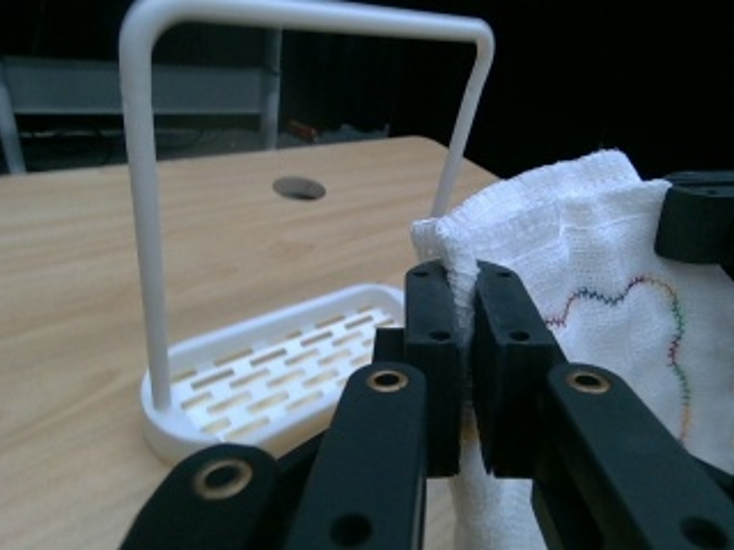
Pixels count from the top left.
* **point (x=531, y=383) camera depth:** 3 inches
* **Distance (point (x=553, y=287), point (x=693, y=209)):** 2 inches
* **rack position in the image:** (x=269, y=370)
